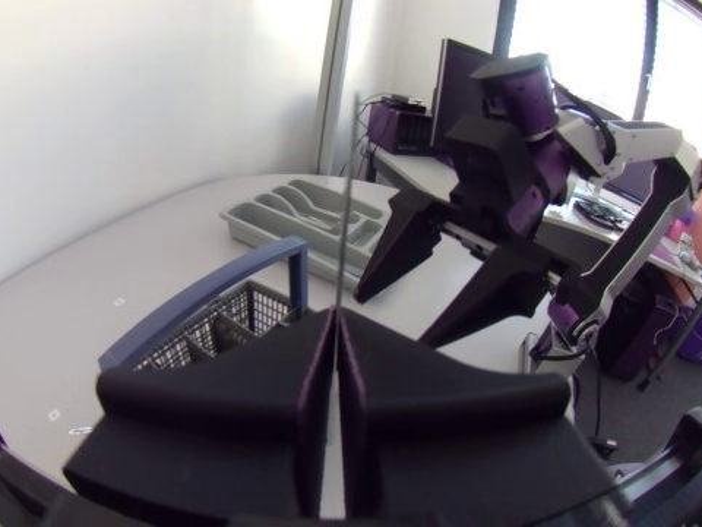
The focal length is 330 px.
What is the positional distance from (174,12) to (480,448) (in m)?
0.908

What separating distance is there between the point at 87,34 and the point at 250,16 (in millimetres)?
533

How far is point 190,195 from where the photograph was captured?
80.0 cm

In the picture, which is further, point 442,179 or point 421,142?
point 421,142

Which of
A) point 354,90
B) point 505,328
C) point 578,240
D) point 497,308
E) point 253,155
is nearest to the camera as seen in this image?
point 497,308

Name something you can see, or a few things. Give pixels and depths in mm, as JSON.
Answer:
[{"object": "grey compartmented drawer organizer", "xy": [293, 212], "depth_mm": 727}]

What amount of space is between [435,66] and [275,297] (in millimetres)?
2138

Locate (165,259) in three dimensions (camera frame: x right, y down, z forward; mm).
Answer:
(-352, -2, 564)

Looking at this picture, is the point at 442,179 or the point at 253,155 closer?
the point at 253,155

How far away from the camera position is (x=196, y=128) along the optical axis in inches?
30.97

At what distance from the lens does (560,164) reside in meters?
0.219

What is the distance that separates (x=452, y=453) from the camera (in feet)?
0.125

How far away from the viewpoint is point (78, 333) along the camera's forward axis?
0.375 metres

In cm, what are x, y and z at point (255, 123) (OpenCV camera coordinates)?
(-31.9, -46.5, 100.7)

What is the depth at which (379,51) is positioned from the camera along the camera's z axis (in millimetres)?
1689

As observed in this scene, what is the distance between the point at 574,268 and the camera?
167 mm

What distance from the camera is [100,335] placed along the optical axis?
15.16 inches

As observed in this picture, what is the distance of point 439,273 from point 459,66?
90.3cm
